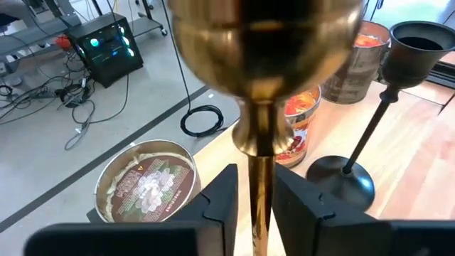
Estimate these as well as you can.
- gripper-frame vertical shift to the cup near x=263, y=43: Up 5.6 cm.
